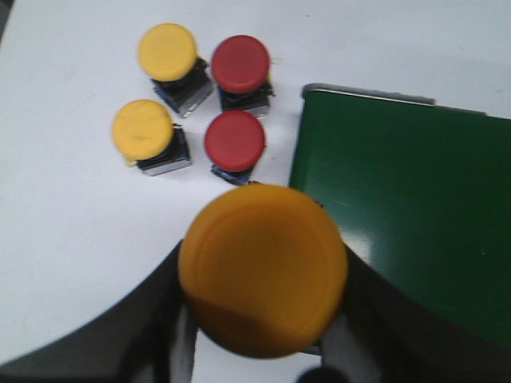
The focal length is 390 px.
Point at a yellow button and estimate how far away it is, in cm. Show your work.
Location: (263, 270)
Opposite edges: (232, 190), (297, 351)
Size in the image = √((297 - 232)² + (351 - 190)²) = 174 px
Physical size ≈ 4.0 cm
Distance = focal length × physical size / size in the image = 390 × 4.0 / 174 = 9.0 cm
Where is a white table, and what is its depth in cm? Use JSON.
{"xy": [73, 223], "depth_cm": 30.6}
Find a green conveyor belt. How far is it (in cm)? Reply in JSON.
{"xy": [407, 207], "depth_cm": 23.3}
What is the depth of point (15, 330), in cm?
29.3
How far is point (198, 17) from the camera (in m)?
0.335
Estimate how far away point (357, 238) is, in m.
0.231
